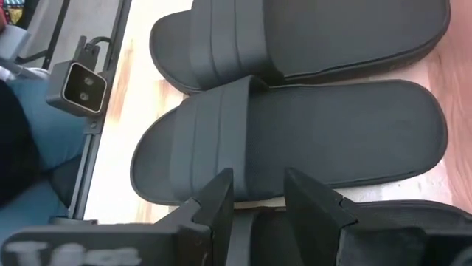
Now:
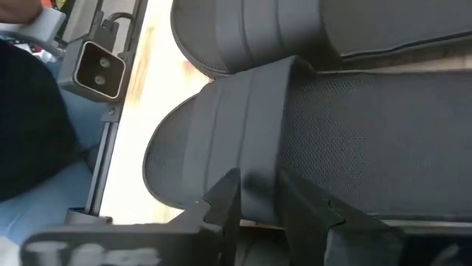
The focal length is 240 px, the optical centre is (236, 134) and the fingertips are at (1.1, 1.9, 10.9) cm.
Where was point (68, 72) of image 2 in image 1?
[57, 89]
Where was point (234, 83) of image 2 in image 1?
[208, 97]
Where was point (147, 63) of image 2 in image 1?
[126, 81]
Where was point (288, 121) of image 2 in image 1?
[251, 126]
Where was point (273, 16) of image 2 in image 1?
[234, 46]
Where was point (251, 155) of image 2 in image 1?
[226, 154]
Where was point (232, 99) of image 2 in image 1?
[205, 109]
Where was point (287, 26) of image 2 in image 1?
[244, 53]
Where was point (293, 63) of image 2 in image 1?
[250, 80]
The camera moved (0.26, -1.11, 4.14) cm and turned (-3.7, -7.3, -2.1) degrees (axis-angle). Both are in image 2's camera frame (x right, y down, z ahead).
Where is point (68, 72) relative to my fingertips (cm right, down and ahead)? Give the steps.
Same point in image 1: (57, 89)
Lens distortion: small
Corrected for the turn = (57, 89) rotated by (3.7, 7.3, 2.1) degrees = (100, 71)
Parallax in x = 100 - 68 = 32 px
Pixels from centre = 100 - 236 = -136 px
Depth = (focal length * move right - pixels from centre * move ahead) / parallax = (240 * 0.26 - (-136) * 4.14) / 32 = (62.4 - (-563.04)) / 32 = 625.44 / 32 = 19.5 cm
Right of the camera: about -13.8 cm
Down from the camera: about -5.1 cm
From the fingertips = (right, down, depth) - fingertips = (-13.8, -5.1, 19.5) - (1.1, 1.9, 10.9) = (-14.9, -7.0, 8.6) cm
Between the fingers? no
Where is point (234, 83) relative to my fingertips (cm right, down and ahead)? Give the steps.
Same point in image 1: (208, 97)
Lens distortion: small
Corrected for the turn = (208, 97) rotated by (3.7, 7.3, 2.1) degrees = (240, 81)
Parallax in x = 240 - 234 = 6 px, too small to triangulate
Depth: about 13.5 cm
Right of the camera = (x - centre x) * depth / focal length = (234 - 236) * 13.5 / 240 = -0.1 cm
Down from the camera = (y - centre y) * depth / focal length = (83 - 134) * 13.5 / 240 = -2.9 cm
From the fingertips = (right, down, depth) - fingertips = (-0.1, -2.9, 13.5) - (1.1, 1.9, 10.9) = (-1.2, -4.8, 2.6) cm
Between the fingers? no
